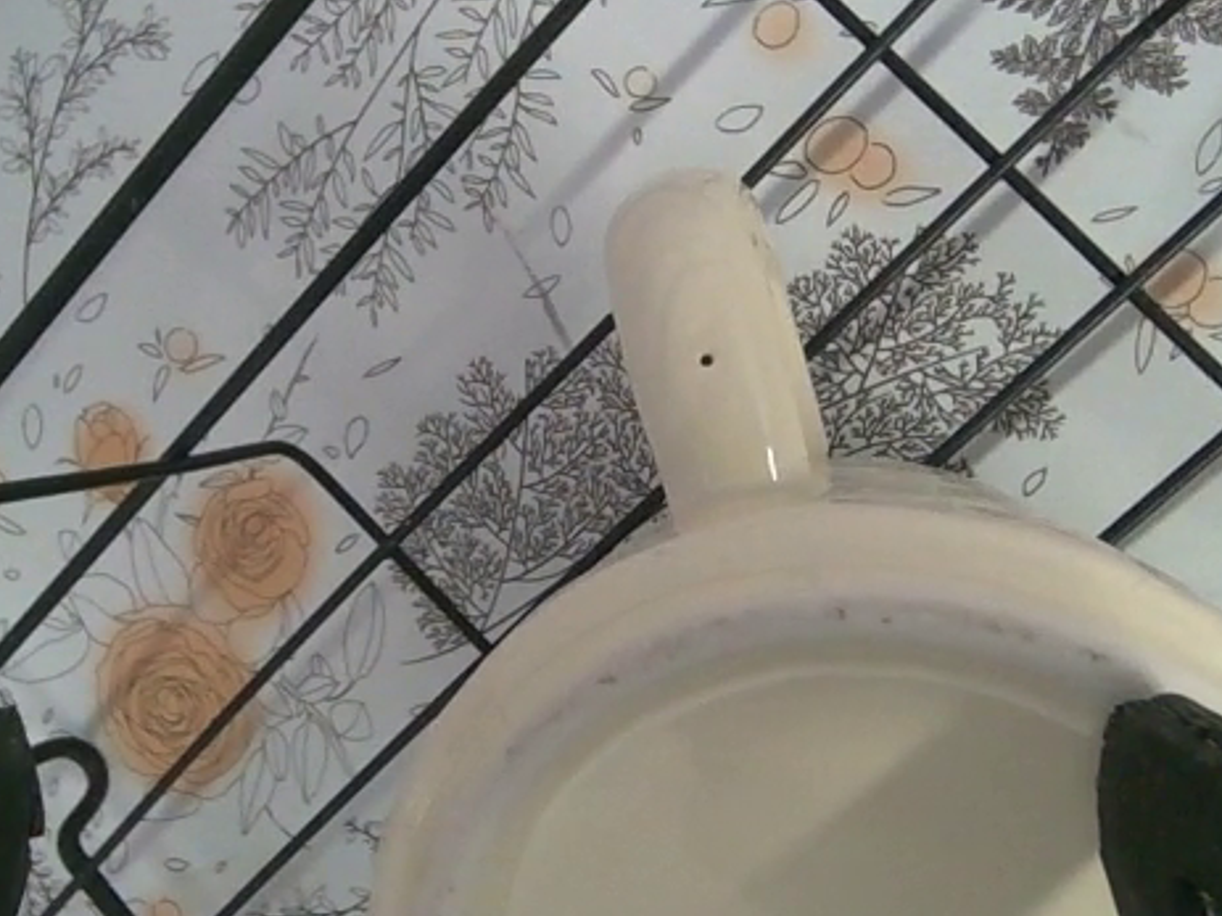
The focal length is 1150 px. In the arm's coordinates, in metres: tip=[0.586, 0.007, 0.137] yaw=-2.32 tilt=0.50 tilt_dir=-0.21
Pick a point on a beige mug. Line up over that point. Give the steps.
Beige mug: pixel (840, 777)
Where the gripper would land: (578, 742)
Error right in the image ≈ 0.022 m
Error up in the image ≈ -0.005 m
Image right, in the arm's axes = (cos(yaw), sin(yaw)) = (cos(-2.32), sin(-2.32)) = (-0.681, -0.732)
Image up, in the arm's axes = (-sin(yaw), cos(yaw)) = (0.732, -0.681)
Move = error right · image right + error up · image up = 0.022 · (-0.681, -0.732) + (-0.005) · (0.732, -0.681) = (-0.019, -0.013) m
Target = tip + move = (0.586, 0.007) + (-0.019, -0.013) = (0.567, -0.006) m
Distance to move = √((-0.019)² + (-0.013)²) = 0.023 m
Lined up to begin with (within 0.02 m)? 0.023 ≥ 0.02, so no
